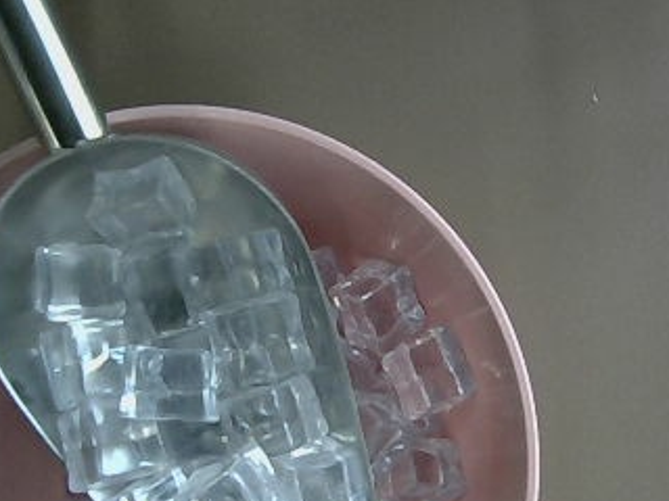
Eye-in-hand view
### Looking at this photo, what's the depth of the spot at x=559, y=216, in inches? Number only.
14.3

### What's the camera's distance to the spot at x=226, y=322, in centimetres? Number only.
28.2

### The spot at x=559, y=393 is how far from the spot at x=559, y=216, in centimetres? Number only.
6.7

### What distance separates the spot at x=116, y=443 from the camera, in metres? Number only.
0.275

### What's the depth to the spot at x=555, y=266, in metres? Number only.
0.360

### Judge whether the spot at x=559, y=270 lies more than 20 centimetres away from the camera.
yes

